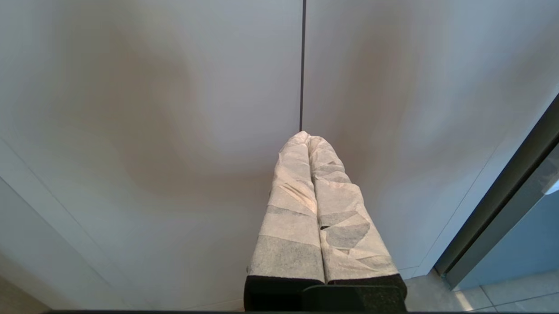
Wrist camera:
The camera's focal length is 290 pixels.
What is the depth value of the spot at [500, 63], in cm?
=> 50.7cm.
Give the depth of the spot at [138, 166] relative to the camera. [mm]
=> The spot at [138, 166] sits about 510mm away.
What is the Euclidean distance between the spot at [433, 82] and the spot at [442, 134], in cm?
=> It's about 14.4cm.
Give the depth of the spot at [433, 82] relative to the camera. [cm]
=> Maybe 50.9cm.
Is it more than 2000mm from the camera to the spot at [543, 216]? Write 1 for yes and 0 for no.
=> 0
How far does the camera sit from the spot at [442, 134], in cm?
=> Around 60.4cm.
